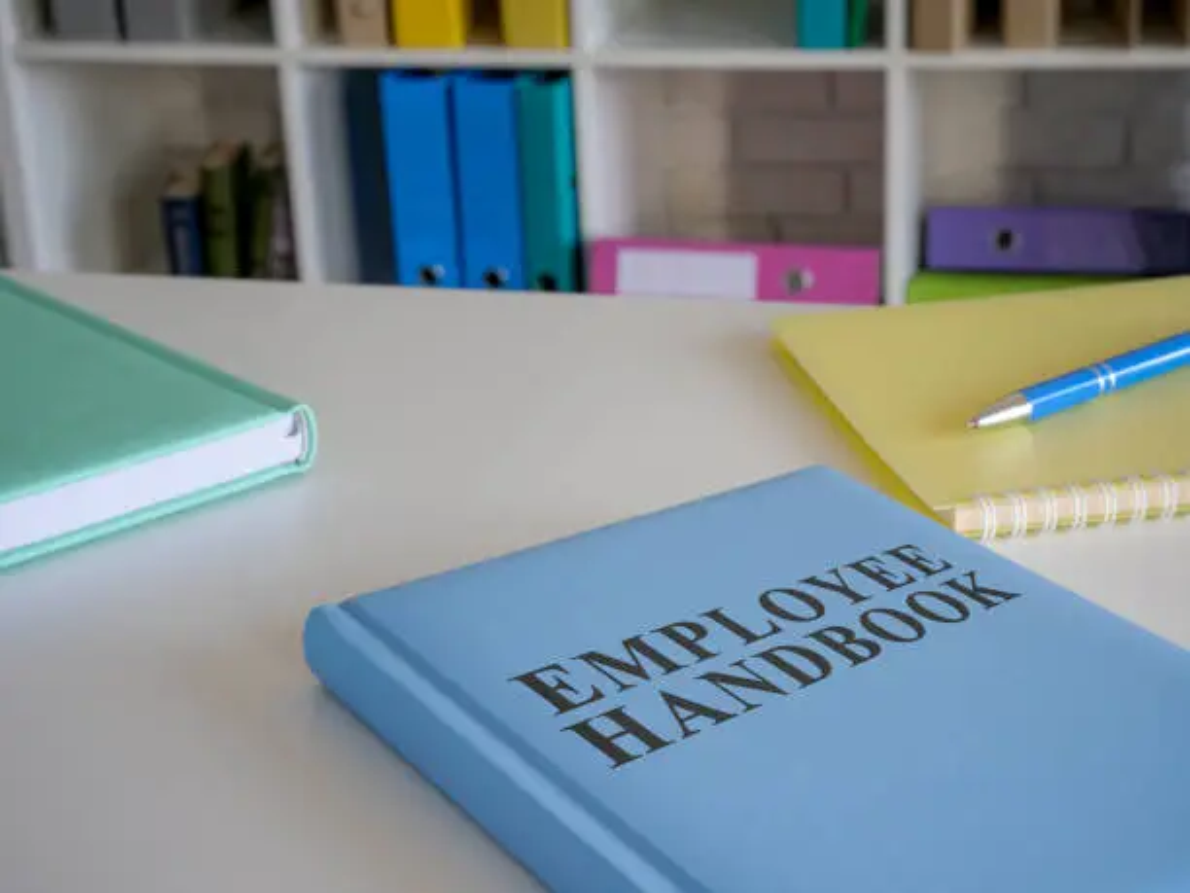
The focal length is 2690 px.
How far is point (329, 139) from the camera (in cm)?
293.1
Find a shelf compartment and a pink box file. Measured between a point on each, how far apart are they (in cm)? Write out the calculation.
Shelf compartment: at (737, 156), depth ≈ 307.6 cm
Pink box file: at (734, 271), depth ≈ 281.1 cm
Gap across the image ≈ 14.9 cm
Depth gap = 307.6 − 281.1 = 26.5 cm
Total distance = √(gap across the image² + depth gap²) = √(14.9² + 26.5²) = 30.4 cm
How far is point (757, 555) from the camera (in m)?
1.493
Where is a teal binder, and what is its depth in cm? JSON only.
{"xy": [549, 185], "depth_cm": 281.0}
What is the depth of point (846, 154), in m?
3.034
